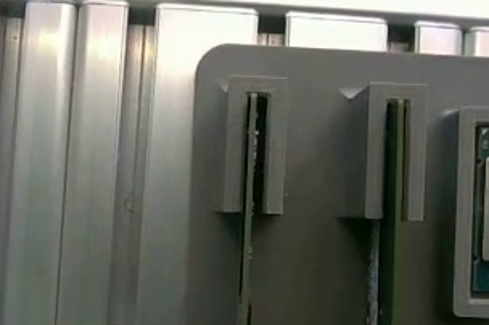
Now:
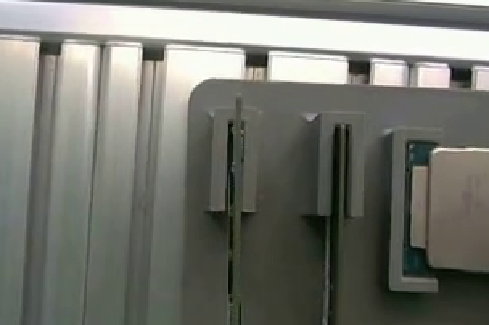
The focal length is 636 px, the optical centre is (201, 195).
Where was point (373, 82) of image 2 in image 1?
[420, 51]
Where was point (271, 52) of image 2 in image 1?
[289, 12]
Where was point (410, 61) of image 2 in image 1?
[465, 25]
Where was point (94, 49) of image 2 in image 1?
[67, 8]
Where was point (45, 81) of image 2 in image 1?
[7, 48]
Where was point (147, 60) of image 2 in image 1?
[133, 23]
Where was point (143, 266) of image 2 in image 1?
[133, 284]
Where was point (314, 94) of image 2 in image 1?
[354, 63]
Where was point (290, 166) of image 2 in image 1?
[320, 156]
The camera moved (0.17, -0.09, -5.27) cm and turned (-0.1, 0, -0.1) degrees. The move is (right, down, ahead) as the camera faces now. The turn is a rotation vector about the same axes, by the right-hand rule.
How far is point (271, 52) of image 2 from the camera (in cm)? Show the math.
In image 1: (289, 12)
Lens distortion: small
Without the rotation = (289, 12) rotated by (0.1, 0, 0.1) degrees = (289, 11)
Parallax in y = 11 - 52 = -41 px
Pixels from centre = 11 - 195 = -184 px
Depth = (focal length * move down - pixels from centre * move ahead) / parallax = (636 * (-0.09) - (-184) * (-5.27)) / (-41) = (-57.24 - 969.68) / (-41) = -1026.92 / (-41) = 25.0 cm
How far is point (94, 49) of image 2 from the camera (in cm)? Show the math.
In image 1: (67, 8)
Lens distortion: small
Without the rotation = (67, 8) rotated by (0.1, 0, 0.1) degrees = (67, 7)
Parallax in y = 7 - 49 = -42 px
Pixels from centre = 7 - 195 = -188 px
Depth = (focal length * move down - pixels from centre * move ahead) / parallax = (636 * (-0.09) - (-188) * (-5.27)) / (-42) = (-57.24 - 990.76) / (-42) = -1048 / (-42) = 25.0 cm
